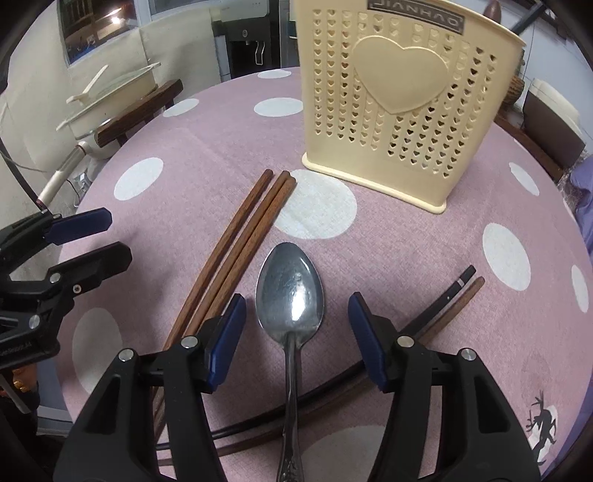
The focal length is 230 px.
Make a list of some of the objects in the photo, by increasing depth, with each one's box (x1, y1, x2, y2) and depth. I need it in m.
1. black chopstick: [401, 265, 476, 337]; 0.110 m
2. brown wooden chopstick: [163, 169, 274, 351]; 0.118 m
3. silver metal spoon: [255, 242, 324, 482]; 0.119 m
4. brown wooden chopstick: [154, 171, 296, 439]; 0.126 m
5. wooden chair: [95, 79, 183, 148]; 0.337 m

